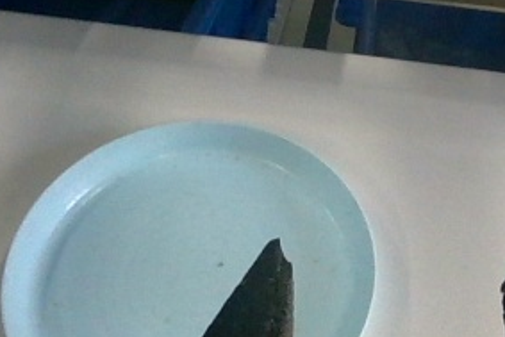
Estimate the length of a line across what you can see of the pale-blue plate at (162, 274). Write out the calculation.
True size ~ 18.3 cm
Endpoints: (4, 322), (362, 214)
Apparent size = sqrt((362 - 4)**2 + (322 - 214)**2) = 374 px
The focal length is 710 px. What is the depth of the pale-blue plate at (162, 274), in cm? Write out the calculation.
Distance = focal length * true size / apparent size = 710 * 18.3 / 374 = 34.7 cm
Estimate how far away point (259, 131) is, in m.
0.418
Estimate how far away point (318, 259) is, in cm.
38.2
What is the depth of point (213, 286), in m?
0.366
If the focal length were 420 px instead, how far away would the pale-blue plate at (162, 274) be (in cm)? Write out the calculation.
Distance = focal length * true size / apparent size = 420 * 18.3 / 374 = 20.6 cm
